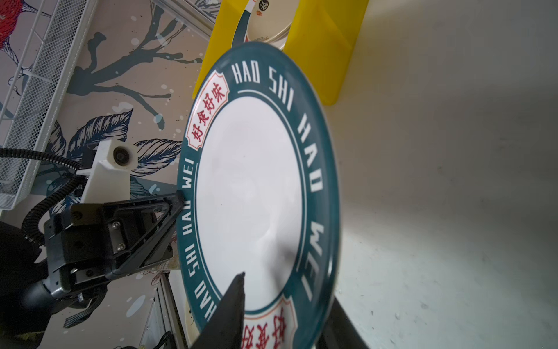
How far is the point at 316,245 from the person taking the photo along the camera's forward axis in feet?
0.22

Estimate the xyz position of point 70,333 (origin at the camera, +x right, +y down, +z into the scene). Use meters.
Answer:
(-0.552, 0.402, 0.518)

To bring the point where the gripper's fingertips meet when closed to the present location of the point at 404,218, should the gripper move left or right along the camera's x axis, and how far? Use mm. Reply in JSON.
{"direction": "right", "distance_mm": 108}

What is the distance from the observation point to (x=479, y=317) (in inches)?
4.80

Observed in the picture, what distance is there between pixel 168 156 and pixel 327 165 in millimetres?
640

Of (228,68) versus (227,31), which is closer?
(228,68)

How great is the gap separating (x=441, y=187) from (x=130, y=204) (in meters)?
0.28

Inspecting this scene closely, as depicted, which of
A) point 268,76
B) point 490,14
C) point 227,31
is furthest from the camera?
point 227,31

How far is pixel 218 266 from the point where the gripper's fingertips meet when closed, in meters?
0.07

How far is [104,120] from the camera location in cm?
50.2

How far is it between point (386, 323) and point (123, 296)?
0.73 metres

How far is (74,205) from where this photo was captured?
0.565ft

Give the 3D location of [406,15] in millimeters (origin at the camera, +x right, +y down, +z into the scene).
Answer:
(137, -156, 208)

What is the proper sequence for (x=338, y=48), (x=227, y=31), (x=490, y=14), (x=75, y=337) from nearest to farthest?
(x=490, y=14) < (x=338, y=48) < (x=227, y=31) < (x=75, y=337)

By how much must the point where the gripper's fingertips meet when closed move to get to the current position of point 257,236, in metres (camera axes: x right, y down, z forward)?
(-0.011, -0.015, 0.021)

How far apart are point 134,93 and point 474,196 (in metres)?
0.69

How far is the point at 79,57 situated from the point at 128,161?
438mm

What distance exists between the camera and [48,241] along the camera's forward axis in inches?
6.50

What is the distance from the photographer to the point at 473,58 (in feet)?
0.51

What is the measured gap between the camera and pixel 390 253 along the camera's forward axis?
166mm

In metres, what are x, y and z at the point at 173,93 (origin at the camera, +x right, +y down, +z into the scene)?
(-0.313, -0.218, 0.581)

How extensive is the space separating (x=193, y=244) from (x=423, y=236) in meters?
0.19

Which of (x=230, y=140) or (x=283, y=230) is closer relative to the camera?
(x=283, y=230)

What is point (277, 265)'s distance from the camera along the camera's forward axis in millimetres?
97

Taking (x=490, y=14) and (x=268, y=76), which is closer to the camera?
(x=268, y=76)

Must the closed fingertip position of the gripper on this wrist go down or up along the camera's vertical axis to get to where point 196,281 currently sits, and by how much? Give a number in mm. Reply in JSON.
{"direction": "down", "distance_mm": 33}

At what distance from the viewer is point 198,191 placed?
17.7 cm
